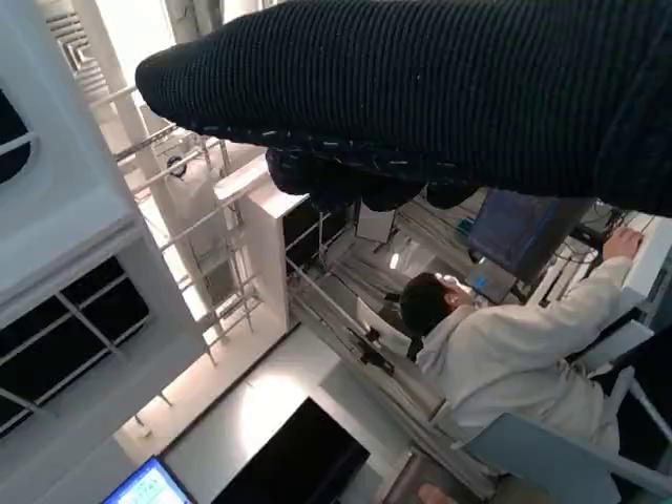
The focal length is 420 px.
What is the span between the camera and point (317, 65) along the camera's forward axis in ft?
0.221

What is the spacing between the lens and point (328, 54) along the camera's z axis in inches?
2.61

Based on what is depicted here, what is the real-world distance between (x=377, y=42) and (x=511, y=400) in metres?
1.136

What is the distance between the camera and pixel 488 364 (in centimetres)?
105.5

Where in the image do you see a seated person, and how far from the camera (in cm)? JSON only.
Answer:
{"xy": [504, 358], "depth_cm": 103.4}

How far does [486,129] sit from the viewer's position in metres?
0.061

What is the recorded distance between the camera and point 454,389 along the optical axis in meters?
1.110

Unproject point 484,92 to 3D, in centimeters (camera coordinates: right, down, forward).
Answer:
(2.1, -2.2, 5.9)

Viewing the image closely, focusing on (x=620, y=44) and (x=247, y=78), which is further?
(x=247, y=78)

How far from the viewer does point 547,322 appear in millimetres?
969

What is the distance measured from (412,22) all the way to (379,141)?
0.018 metres

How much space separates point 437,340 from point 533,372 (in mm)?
246

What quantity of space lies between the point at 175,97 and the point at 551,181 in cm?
6.9

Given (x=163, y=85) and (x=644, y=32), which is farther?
(x=163, y=85)

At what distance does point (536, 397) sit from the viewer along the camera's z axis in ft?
3.381

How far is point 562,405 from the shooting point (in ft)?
3.397

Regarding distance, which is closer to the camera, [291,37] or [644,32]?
[644,32]

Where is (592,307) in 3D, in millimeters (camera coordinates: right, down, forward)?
(563, 124, 918)

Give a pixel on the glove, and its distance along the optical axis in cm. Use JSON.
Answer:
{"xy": [441, 95], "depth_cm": 6.1}
